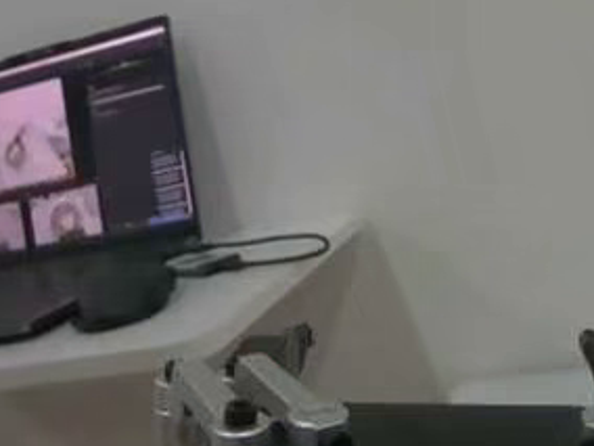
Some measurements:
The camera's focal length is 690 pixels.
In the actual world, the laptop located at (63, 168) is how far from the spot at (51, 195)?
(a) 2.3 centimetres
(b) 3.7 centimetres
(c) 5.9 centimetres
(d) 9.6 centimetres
b
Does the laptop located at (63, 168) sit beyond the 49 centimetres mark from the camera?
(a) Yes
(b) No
a
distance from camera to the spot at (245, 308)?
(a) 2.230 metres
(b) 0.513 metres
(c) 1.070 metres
b
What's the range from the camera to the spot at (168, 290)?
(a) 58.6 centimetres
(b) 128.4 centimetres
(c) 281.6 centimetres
a
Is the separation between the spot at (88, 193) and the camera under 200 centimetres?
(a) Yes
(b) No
a
